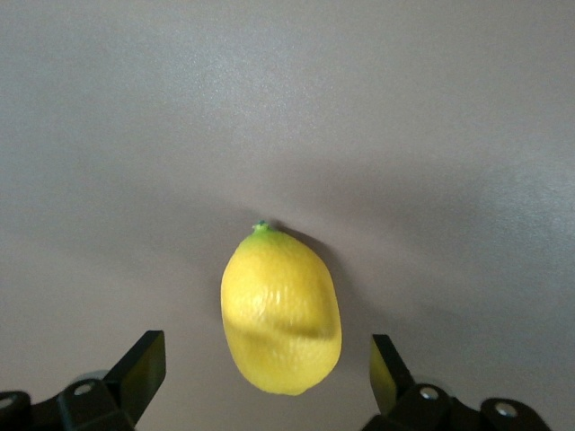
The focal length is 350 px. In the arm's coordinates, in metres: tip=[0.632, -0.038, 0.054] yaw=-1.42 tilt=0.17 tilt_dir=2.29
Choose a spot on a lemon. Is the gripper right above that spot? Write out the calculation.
Lemon: at (281, 309)
Going straight down, the gripper lands at: (268, 350)
Error right in the picture ≈ 0.007 m
Error up in the picture ≈ 0.021 m
Picture right, in the arm's axes = (cos(yaw), sin(yaw)) = (cos(-1.42), sin(-1.42)) = (0.150, -0.989)
Picture up, in the arm's axes = (-sin(yaw), cos(yaw)) = (0.989, 0.150)
Move = error right × picture right + error up × picture up = 0.007 × (0.150, -0.989) + 0.021 × (0.989, 0.150) = (0.022, -0.004) m
Goal = tip + move = (0.632, -0.038) + (0.022, -0.004) = (0.654, -0.042) m
Distance to move = √(0.022² + (-0.004)²) = 0.022 m
Lined up (within 0.02 m)? 0.022 ≥ 0.02, so no
